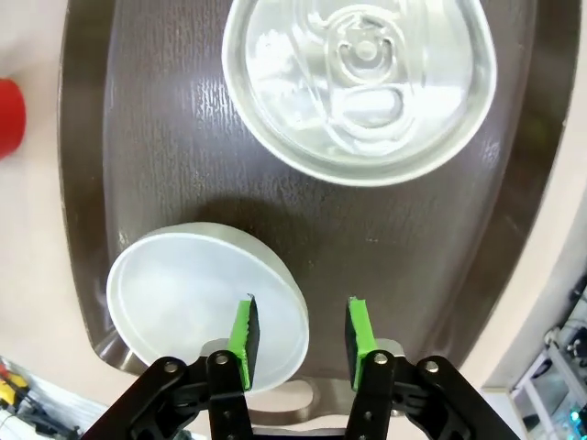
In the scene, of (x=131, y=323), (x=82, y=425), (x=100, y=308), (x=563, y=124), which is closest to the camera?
(x=563, y=124)

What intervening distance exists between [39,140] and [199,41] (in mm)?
141

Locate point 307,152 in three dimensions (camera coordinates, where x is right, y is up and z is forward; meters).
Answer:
(0.005, 0.039, 0.170)

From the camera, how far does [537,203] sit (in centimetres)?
16.0

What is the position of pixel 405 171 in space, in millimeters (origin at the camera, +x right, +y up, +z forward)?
(56, 29, 165)

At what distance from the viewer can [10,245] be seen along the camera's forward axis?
22.1 centimetres

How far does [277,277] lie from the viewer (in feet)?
0.47

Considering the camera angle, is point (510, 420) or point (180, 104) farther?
point (510, 420)

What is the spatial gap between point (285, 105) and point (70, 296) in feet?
0.79

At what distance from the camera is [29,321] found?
25.9 centimetres

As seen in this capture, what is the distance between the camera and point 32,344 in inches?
10.87

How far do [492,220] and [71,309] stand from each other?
0.34 m

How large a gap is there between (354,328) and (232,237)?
67 mm

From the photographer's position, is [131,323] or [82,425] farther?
[82,425]

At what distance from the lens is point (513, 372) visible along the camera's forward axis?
5.115 ft

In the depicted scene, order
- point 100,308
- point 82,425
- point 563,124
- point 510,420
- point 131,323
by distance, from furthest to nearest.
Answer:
point 510,420 > point 82,425 > point 100,308 > point 131,323 > point 563,124

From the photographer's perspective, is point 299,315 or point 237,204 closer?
point 299,315

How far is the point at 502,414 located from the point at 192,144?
2.10 meters

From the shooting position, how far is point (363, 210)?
19.1cm

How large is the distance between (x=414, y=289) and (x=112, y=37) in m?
0.25

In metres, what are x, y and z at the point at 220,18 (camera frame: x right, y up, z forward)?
(-0.041, 0.110, 0.149)

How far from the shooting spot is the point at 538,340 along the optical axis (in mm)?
1449

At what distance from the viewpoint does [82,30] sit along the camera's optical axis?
0.14 metres
